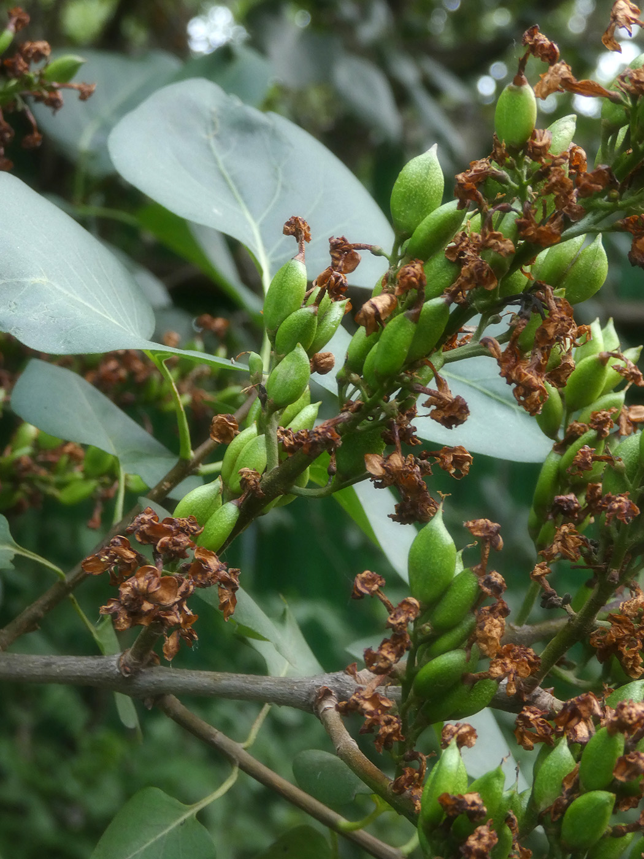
depth reading for the green stem at (177, 406):
0.220 meters
the heart-shaped leaf at (245, 176) to pixel (184, 541) straight line:
0.114 meters
distance pixel (301, 319) to the green stem at (177, 406):
0.048 meters
nearer the camera, pixel (416, 319) or the heart-shaped leaf at (245, 176):
pixel (416, 319)
pixel (301, 319) distance to camera:
0.179 meters
